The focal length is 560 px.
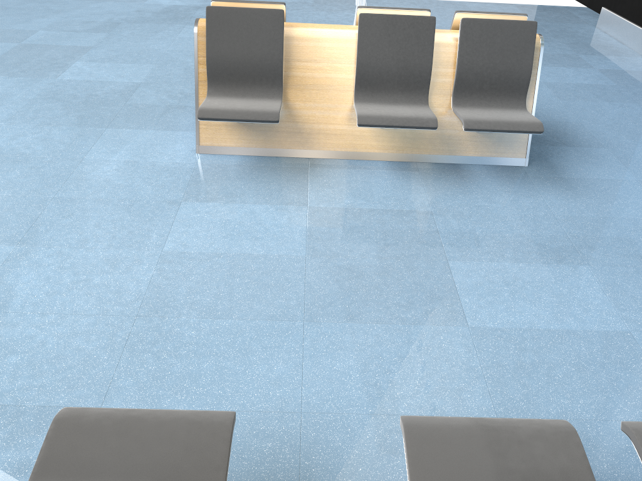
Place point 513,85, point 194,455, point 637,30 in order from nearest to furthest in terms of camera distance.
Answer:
point 194,455, point 513,85, point 637,30

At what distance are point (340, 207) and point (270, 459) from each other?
169 centimetres

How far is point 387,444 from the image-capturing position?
1.97 meters

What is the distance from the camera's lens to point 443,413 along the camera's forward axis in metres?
2.10

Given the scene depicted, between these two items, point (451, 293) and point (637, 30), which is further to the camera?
point (637, 30)

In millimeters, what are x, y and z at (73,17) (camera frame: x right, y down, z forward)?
(-2895, -2609, 6508)

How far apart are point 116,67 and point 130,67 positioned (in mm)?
127

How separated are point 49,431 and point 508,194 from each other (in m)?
2.89

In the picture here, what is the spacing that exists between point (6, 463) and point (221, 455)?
2.93ft

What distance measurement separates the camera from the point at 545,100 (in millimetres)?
4937

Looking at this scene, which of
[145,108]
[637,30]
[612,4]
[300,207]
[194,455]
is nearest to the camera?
[194,455]

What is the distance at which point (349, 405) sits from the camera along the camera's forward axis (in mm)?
2107

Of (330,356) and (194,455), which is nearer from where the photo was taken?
(194,455)

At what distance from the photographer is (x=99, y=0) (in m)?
7.26

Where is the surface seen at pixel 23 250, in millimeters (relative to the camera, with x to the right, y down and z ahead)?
(-1500, 52, 2803)

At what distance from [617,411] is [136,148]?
10.5 ft

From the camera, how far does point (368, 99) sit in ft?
12.0

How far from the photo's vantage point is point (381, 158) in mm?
3808

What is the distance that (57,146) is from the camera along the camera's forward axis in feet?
12.4

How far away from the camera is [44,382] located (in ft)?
6.99

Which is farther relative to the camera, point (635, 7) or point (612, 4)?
point (612, 4)

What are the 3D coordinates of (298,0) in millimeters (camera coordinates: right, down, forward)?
(-322, -3381, 7817)

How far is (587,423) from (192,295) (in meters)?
1.73
